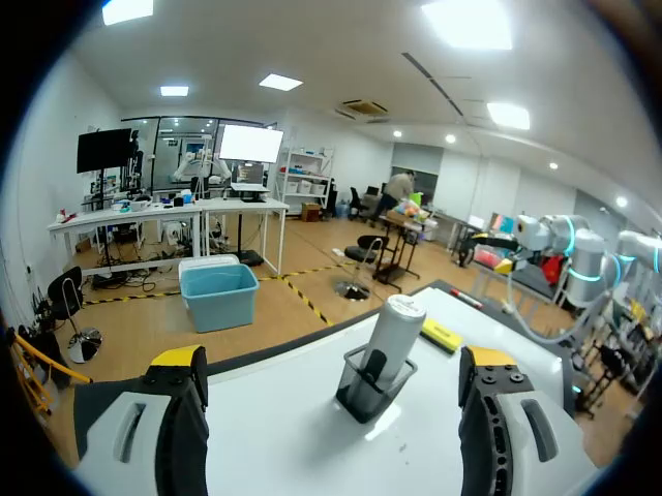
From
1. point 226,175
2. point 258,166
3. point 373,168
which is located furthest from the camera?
point 373,168

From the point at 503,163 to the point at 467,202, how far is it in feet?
4.21

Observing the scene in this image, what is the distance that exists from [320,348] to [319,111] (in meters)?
5.04

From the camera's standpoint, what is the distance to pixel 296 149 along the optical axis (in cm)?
434.1

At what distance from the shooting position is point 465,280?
10.090 ft

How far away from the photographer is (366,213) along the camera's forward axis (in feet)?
18.22

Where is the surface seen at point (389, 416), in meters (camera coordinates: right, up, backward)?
(0.082, -0.249, -0.263)

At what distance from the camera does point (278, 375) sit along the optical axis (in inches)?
12.27

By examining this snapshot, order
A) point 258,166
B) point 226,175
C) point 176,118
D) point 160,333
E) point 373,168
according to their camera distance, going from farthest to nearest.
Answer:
1. point 373,168
2. point 176,118
3. point 226,175
4. point 258,166
5. point 160,333

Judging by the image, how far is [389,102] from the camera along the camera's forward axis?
298.2cm

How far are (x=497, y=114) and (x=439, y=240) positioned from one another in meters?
3.36

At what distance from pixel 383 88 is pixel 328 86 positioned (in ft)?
2.89

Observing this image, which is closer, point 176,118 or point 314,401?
point 314,401

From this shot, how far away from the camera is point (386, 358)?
213 millimetres

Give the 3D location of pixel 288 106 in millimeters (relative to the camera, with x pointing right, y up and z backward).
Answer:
(-1045, 3243, -3888)

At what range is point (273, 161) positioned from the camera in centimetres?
205.1

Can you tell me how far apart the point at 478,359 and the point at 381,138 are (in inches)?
245.45

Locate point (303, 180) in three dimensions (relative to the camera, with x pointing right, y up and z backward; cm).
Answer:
(-70.3, 163.3, -451.6)

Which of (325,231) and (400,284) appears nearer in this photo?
(400,284)

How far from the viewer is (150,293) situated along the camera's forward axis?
1.40 m

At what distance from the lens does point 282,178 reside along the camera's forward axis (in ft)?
14.27

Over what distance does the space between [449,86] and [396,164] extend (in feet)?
12.03

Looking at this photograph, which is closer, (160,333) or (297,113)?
(160,333)
